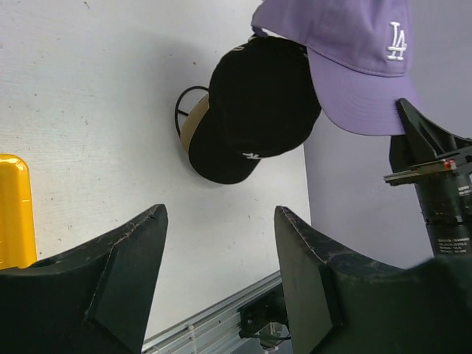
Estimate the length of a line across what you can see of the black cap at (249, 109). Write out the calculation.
Real span ≈ 16.2 cm
Opposite edges: (220, 61), (277, 154)
Span in the image = √((277 - 220)² + (154 - 61)²) = 109 px
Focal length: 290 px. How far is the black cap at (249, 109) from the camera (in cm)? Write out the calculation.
Depth = focal length × real span / span in the image = 290 × 16.2 / 109 = 43.1 cm
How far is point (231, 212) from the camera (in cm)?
62.3
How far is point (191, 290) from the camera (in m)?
0.537
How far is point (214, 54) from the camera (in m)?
0.616
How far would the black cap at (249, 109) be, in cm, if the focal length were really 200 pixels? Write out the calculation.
Depth = focal length × real span / span in the image = 200 × 16.2 / 109 = 29.7 cm
